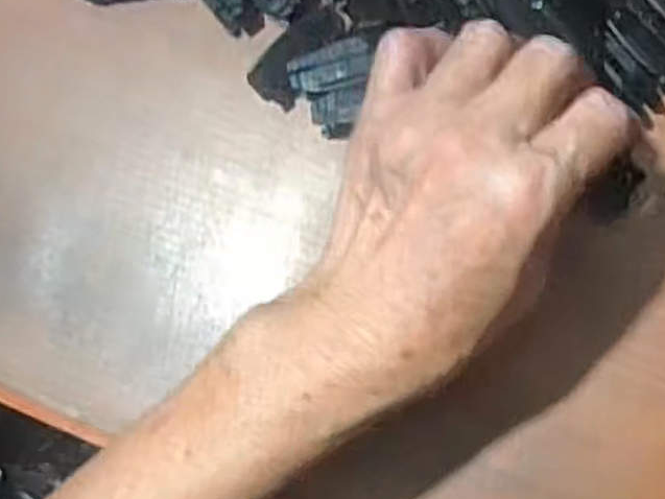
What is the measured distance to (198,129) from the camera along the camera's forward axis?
1.270 feet

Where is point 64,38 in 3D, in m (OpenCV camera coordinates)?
(-0.119, -0.094, 0.415)

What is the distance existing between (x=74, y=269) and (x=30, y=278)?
20 mm

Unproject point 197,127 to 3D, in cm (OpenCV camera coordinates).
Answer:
(-5.8, -5.3, 38.7)

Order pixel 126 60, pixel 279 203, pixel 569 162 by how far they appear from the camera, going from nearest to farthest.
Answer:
pixel 569 162 < pixel 279 203 < pixel 126 60

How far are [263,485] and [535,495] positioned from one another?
13.1cm

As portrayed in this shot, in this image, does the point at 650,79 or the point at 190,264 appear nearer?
the point at 650,79

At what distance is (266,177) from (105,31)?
0.349ft

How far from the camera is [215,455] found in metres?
0.245

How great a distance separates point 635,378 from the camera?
1.014ft

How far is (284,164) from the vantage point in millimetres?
370

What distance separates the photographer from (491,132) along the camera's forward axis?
0.759 feet

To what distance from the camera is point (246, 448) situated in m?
0.242

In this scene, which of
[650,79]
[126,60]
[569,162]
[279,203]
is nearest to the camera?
[569,162]

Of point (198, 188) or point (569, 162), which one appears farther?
point (198, 188)

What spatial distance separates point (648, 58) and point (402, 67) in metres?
0.120

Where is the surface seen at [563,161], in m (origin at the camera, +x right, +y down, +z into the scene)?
(0.068, -0.026, 0.224)

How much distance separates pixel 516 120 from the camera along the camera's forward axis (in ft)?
0.771

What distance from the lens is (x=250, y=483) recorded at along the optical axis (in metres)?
0.241

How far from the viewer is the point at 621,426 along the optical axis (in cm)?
30.7

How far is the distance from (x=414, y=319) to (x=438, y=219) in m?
0.031

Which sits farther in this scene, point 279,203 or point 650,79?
point 279,203

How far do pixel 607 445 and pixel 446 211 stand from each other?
0.147 m
